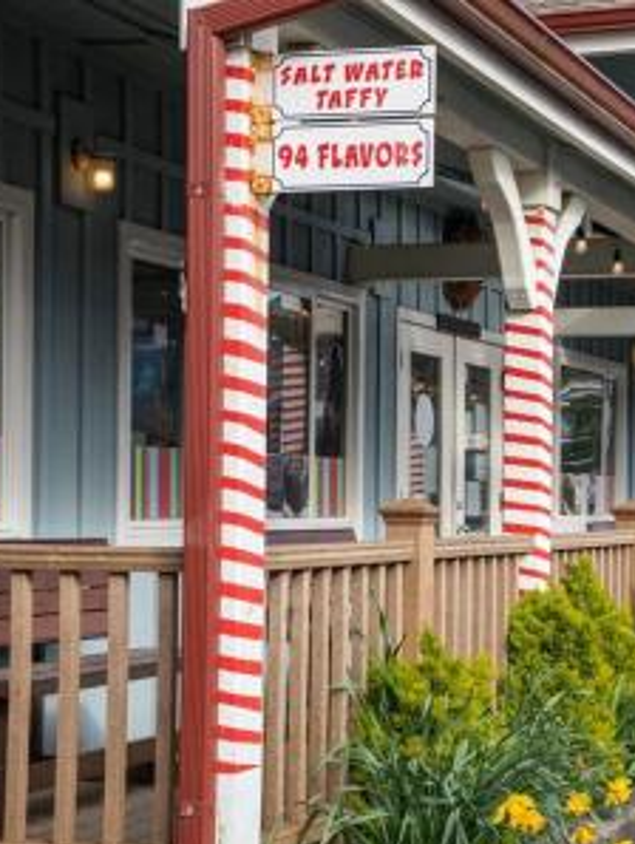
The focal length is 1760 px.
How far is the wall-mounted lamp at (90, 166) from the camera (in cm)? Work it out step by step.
Endpoints: (75, 138), (111, 193)
True size ≈ 29.0 cm
Size in pixels = sqrt((111 - 75)^2 + (193 - 138)^2) = 66 px
Depth = focal length * true size / size in pixels = 1760 * 29.0 / 66 = 773.3 cm
